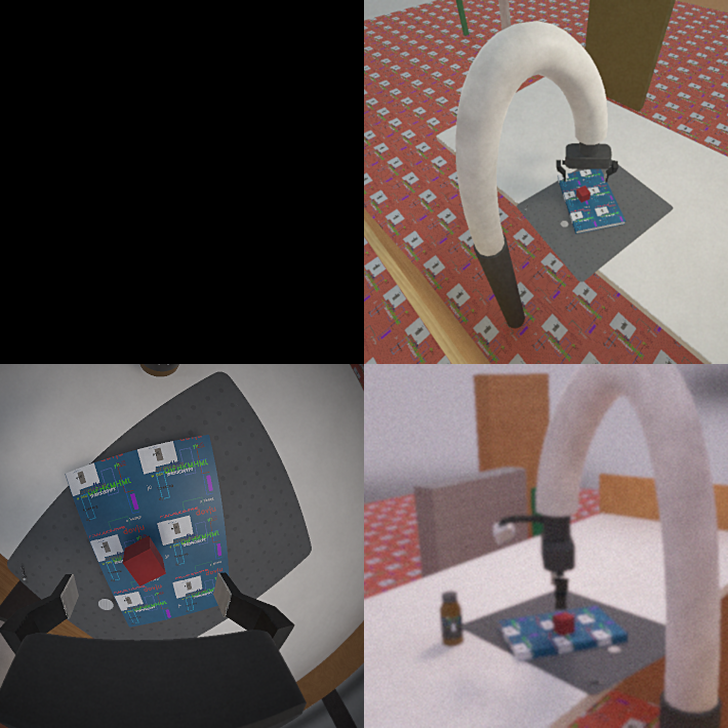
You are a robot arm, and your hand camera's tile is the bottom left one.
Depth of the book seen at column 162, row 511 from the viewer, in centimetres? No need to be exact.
20 centimetres.

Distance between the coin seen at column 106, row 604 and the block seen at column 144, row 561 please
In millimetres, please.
120 millimetres.

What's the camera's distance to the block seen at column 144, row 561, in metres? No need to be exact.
0.18 metres.

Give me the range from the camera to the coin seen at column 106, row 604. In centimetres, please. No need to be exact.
25 centimetres.

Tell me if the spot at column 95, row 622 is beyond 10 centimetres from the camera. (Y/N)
Y.

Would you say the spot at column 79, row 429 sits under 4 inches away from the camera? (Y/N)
N.

